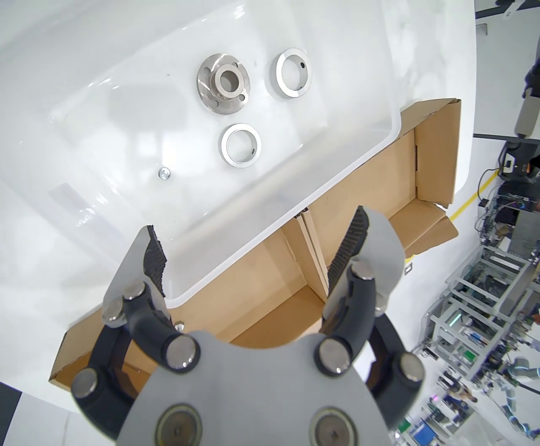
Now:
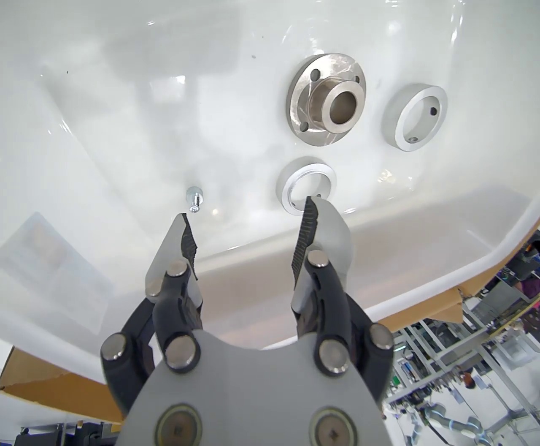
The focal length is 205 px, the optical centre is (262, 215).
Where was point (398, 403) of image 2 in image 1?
[480, 377]
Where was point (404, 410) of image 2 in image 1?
[491, 383]
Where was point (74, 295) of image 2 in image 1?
[97, 228]
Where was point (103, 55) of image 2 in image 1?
[85, 99]
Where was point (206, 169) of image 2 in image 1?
[166, 152]
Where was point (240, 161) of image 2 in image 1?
[185, 140]
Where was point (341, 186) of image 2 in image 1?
[268, 139]
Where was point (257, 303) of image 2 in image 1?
[232, 231]
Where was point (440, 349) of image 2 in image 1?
[495, 302]
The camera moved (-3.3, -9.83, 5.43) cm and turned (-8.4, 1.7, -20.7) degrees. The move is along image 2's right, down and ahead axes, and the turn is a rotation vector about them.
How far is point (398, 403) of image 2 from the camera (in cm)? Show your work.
Match in image 1: (480, 377)
Lens distortion: too large to triangulate
Depth by eye ~ 319.4 cm
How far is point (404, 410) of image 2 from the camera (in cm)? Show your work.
Match in image 1: (491, 383)
Lens distortion: too large to triangulate
Depth by eye ~ 308.8 cm
